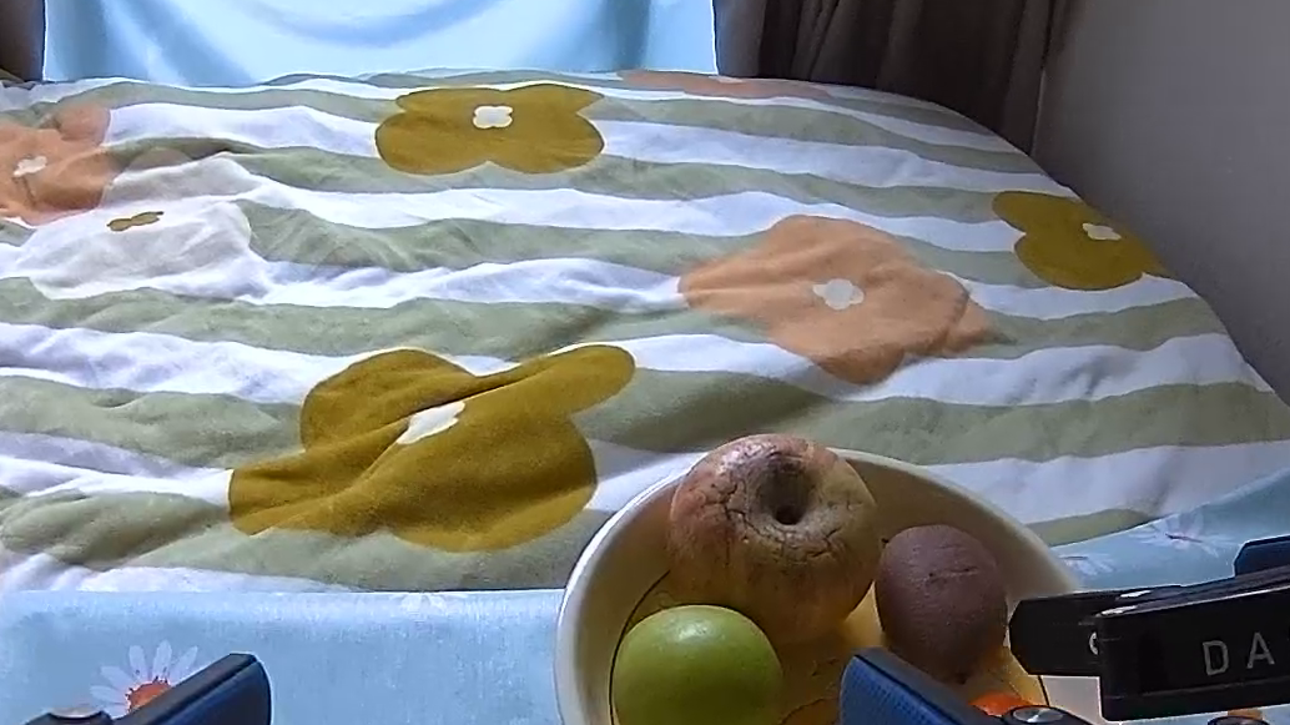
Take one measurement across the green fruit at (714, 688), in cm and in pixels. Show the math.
Real size ≈ 5.1 cm
Endpoints: (611, 688), (781, 688)
Size in pixels = 781 - 611 = 170 px
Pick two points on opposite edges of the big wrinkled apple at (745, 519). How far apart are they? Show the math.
Real size ≈ 7.1 cm
Endpoints: (677, 488), (872, 577)
Size in pixels = √((872 - 677)² + (577 - 488)²) = 214 px
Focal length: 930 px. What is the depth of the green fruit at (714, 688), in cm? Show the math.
Distance from the camera = focal length · real size / size in pixels = 930 · 5.1 / 170 = 27.9 cm
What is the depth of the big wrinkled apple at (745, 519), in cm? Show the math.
Distance from the camera = focal length · real size / size in pixels = 930 · 7.1 / 214 = 30.9 cm
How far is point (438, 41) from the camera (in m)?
1.411
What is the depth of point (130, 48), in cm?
135.2
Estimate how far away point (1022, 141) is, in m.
1.339
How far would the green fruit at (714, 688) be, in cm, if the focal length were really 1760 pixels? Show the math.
Distance from the camera = focal length · real size / size in pixels = 1760 · 5.1 / 170 = 52.8 cm
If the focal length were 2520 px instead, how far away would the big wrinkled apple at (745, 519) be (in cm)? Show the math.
Distance from the camera = focal length · real size / size in pixels = 2520 · 7.1 / 214 = 83.6 cm
